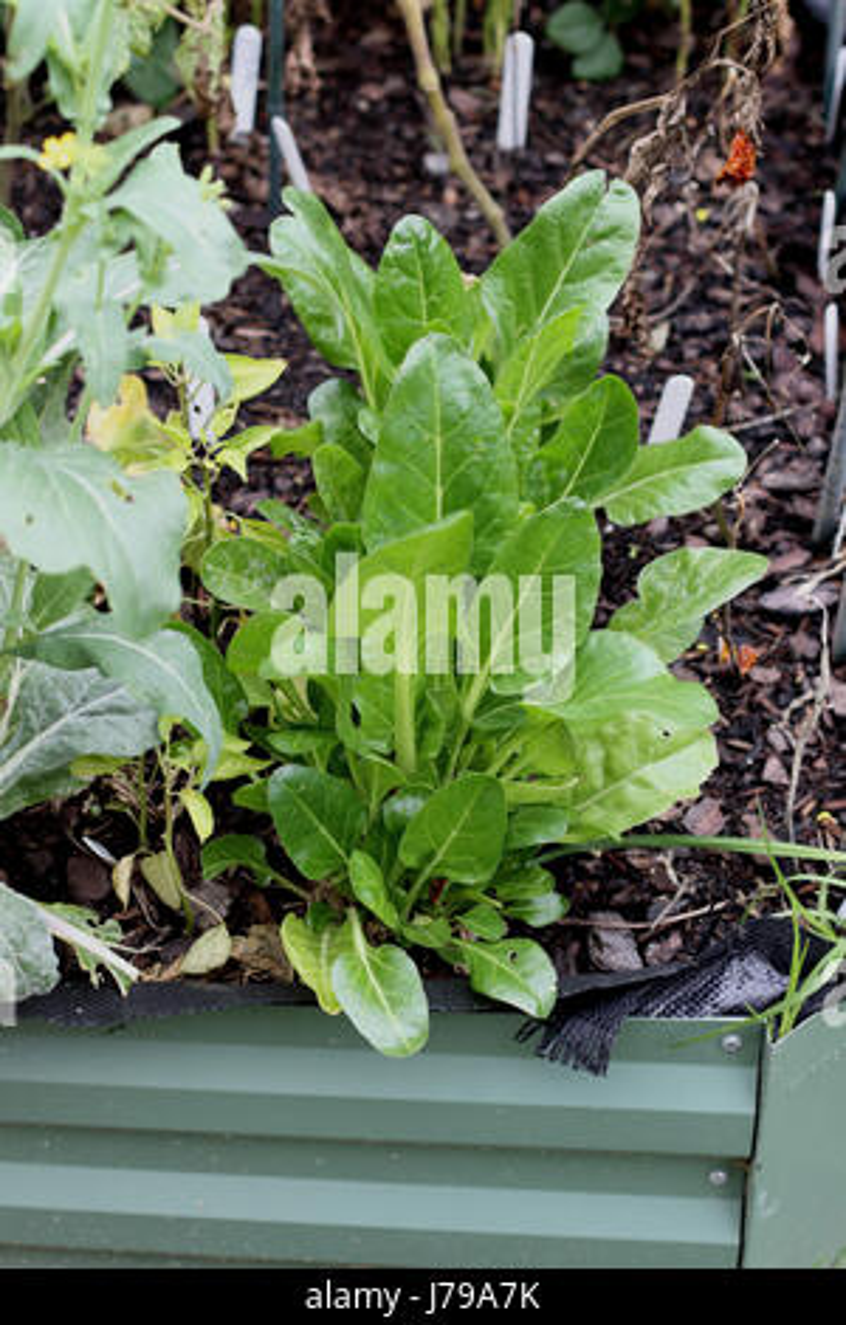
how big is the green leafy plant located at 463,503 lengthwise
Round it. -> Probably 0.5 meters.
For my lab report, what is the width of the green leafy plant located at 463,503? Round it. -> Around 0.3 meters, I'd say.
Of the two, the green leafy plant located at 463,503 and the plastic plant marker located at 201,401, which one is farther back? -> The plastic plant marker, it's more distant.
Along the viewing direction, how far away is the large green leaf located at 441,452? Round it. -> Roughly 1.5 meters from the viewpoint.
